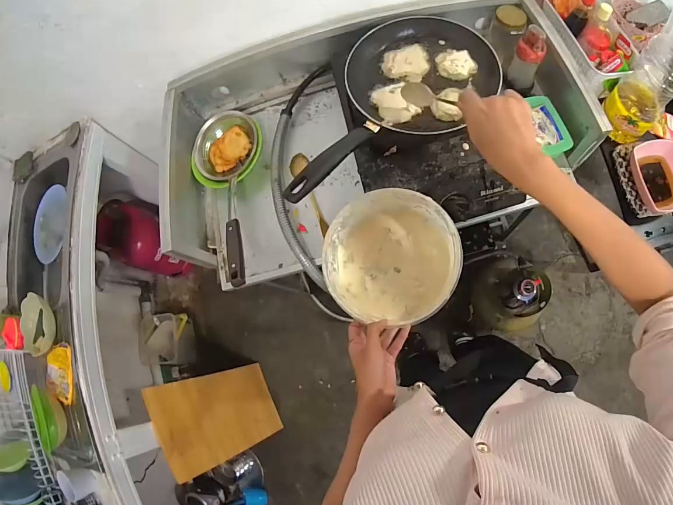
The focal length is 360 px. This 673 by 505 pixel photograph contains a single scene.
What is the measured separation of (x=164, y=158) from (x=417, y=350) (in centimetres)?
105.2

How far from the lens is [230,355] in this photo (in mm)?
1433

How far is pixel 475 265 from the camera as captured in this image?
1.155 metres

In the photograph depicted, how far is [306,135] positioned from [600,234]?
61.4 cm

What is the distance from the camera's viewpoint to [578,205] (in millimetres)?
281

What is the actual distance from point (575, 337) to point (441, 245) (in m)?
1.068

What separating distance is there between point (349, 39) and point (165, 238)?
0.492 meters

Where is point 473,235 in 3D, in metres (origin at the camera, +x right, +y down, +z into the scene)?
(0.458, -0.055, 1.146)

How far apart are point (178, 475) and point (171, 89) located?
0.947 meters

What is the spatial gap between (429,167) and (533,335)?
3.289ft

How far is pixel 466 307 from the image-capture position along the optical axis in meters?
1.198

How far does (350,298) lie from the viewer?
1.696 ft

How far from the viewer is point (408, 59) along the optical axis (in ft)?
1.807

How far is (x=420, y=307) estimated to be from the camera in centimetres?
49.3

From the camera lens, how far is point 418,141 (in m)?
0.553

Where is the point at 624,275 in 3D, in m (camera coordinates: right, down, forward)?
(0.269, 0.028, 0.260)

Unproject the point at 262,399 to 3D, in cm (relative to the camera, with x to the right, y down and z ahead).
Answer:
(-29.3, 54.2, 124.0)

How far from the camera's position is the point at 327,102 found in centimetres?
75.7
